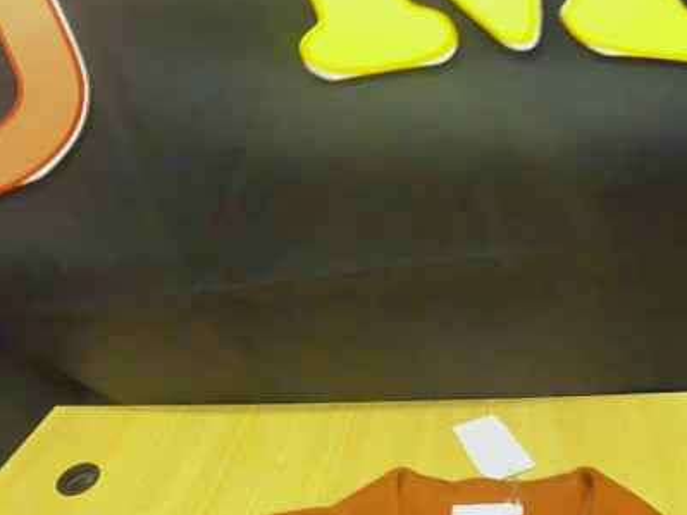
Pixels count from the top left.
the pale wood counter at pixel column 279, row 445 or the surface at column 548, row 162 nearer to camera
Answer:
surface at column 548, row 162
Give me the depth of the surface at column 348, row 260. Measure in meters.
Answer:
0.479
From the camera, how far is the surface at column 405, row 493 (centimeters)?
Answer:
41.3
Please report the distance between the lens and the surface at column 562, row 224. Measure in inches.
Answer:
17.4
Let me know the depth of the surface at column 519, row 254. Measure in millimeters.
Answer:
459
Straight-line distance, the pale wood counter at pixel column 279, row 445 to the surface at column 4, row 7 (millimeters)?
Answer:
547
